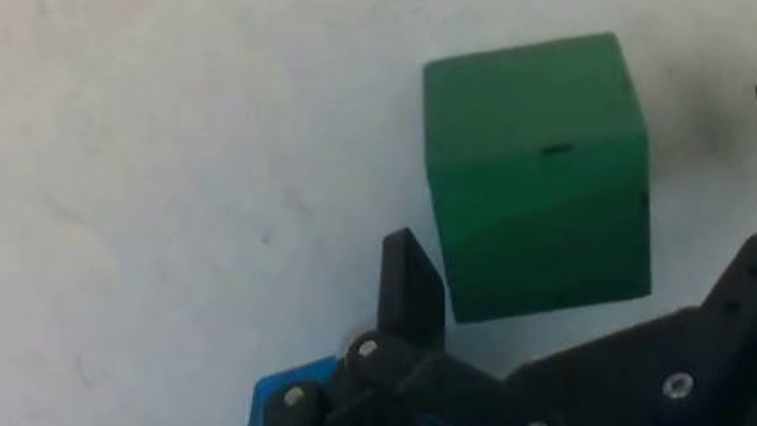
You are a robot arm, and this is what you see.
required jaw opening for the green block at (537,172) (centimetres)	4.9
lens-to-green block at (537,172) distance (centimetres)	22.9
